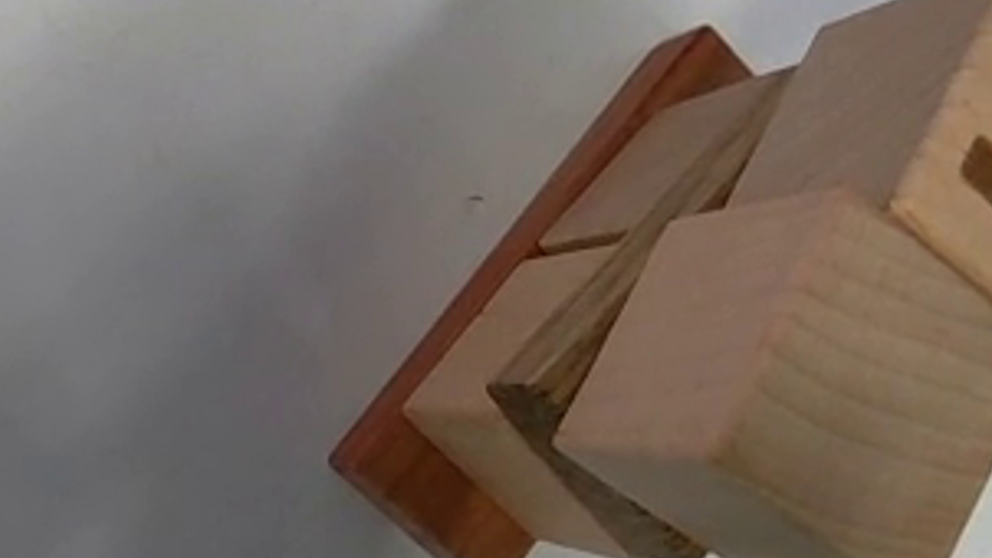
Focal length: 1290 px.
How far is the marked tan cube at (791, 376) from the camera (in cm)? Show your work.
Actual size: about 3.9 cm
Endpoints: (636, 293), (986, 481)
Apparent size = sqrt((986 - 636)^2 + (481 - 293)^2) = 397 px
Distance = focal length * actual size / apparent size = 1290 * 3.9 / 397 = 12.7 cm
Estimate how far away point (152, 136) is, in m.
0.184
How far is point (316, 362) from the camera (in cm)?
19.4
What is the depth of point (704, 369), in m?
0.121
